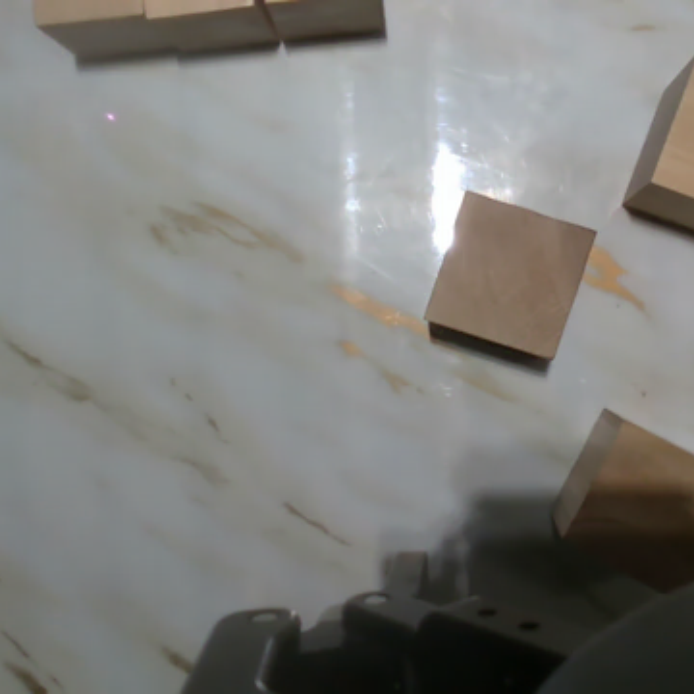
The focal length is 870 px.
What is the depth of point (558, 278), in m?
0.366
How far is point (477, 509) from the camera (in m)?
0.428
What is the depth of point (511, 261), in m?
0.366
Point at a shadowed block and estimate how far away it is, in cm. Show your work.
Position in the image: (646, 502)
Opposite edges: (613, 566), (675, 446)
Size in pixels = √((675 − 613)² + (566 − 446)²) = 135 px
Physical size ≈ 5.7 cm
Depth = focal length × physical size / size in pixels = 870 × 5.7 / 135 = 36.7 cm
